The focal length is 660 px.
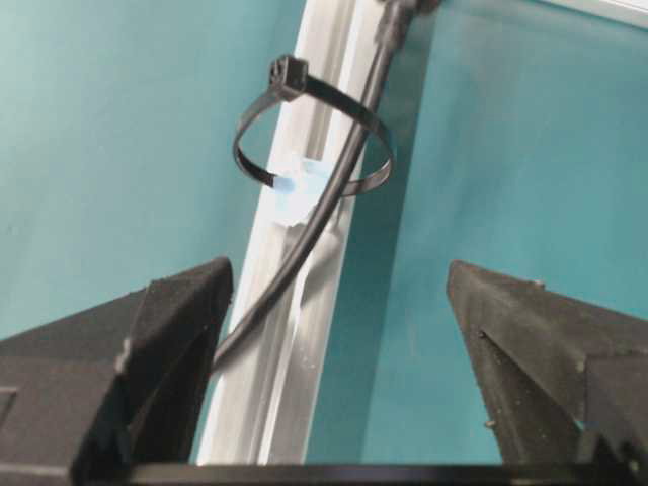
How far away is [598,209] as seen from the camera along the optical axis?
0.824ft

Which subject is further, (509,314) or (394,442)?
(394,442)

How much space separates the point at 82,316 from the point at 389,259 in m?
0.14

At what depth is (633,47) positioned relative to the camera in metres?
0.27

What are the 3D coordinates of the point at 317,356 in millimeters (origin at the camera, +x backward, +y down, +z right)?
(-195, 31, -1)

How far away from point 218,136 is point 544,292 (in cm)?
15.0

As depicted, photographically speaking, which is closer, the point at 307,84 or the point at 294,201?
the point at 307,84

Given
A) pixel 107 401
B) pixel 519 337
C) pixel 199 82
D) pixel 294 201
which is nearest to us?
pixel 107 401

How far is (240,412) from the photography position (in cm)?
18.9

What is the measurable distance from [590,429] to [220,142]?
0.578 ft

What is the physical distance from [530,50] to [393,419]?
0.16 meters

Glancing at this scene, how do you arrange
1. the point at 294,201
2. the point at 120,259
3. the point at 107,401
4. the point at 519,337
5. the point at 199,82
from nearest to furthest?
the point at 107,401, the point at 519,337, the point at 294,201, the point at 120,259, the point at 199,82

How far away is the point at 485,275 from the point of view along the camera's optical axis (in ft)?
0.44

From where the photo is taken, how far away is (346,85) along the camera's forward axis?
0.23 metres

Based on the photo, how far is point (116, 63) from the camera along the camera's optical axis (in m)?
0.24

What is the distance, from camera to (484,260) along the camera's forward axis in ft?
0.79

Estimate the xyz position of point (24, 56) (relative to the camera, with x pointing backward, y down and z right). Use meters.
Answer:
(-0.237, -0.071, -0.106)

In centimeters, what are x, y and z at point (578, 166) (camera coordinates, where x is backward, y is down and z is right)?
(-25.5, -3.3, 10.0)

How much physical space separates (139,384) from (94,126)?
0.16 metres

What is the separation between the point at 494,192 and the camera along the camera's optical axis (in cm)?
24.7

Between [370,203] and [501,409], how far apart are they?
0.411 feet

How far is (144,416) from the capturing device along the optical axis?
4.64 inches
